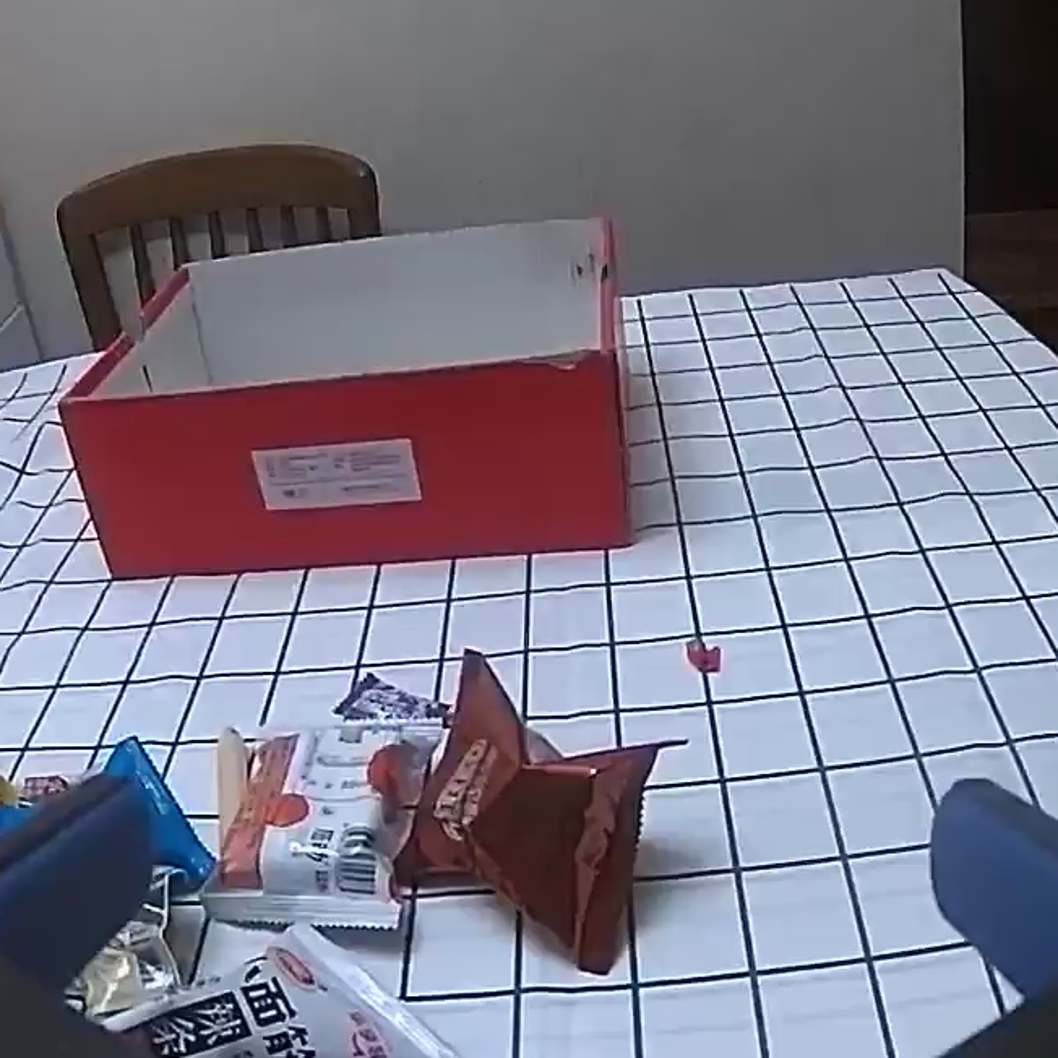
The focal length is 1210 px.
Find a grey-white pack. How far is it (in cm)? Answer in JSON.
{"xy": [284, 1040], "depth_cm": 31.6}
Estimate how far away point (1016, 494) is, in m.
0.587
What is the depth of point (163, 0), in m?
1.324
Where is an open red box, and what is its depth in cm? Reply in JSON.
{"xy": [365, 473], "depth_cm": 56.9}
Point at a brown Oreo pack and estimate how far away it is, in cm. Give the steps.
Position in the image: (528, 830)
Edges: (425, 780), (636, 845)
Size in pixels = sqrt((636 - 425)^2 + (845 - 780)^2) = 221 px
True size: about 7.3 cm
Distance = focal length * true size / size in pixels = 1210 * 7.3 / 221 = 40.0 cm
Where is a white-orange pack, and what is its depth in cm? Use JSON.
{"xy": [317, 830], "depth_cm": 40.1}
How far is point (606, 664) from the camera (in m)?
0.511
